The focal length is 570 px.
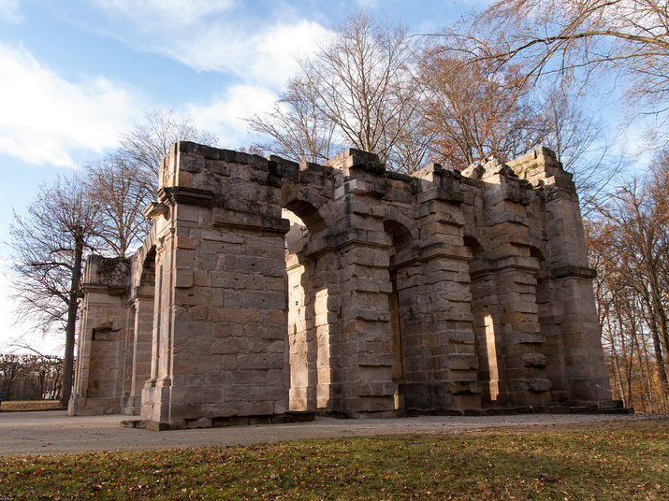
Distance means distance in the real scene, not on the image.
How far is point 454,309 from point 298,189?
429cm

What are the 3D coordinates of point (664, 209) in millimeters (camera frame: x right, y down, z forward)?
(10358, -1278, 17823)

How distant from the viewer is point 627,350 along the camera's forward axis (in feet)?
84.8

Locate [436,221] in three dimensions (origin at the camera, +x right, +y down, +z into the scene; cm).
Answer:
(229, -66, 1277)

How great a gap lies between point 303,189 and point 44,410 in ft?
42.9

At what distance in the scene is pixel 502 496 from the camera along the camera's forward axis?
4851 millimetres

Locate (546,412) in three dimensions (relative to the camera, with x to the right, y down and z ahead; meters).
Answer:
(4.76, 3.64, 12.74)

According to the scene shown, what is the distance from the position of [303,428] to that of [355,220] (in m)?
4.67

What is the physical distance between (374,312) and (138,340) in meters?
6.45

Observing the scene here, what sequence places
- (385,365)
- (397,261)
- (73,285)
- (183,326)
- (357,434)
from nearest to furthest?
1. (357,434)
2. (183,326)
3. (385,365)
4. (397,261)
5. (73,285)

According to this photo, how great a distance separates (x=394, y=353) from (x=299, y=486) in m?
10.3

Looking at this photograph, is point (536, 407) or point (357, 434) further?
point (536, 407)

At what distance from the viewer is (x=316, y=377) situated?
12140 millimetres

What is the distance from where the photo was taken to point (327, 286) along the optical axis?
11.8 meters

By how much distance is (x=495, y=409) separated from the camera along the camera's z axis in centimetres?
1205

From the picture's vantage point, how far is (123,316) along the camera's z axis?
54.0ft

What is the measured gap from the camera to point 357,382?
1078cm

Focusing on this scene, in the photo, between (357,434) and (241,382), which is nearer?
(357,434)

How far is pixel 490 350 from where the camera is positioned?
14.1 meters

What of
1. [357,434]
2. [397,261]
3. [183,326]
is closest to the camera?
[357,434]

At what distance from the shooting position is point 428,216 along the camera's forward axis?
13.0 metres

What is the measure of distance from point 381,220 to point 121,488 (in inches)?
337
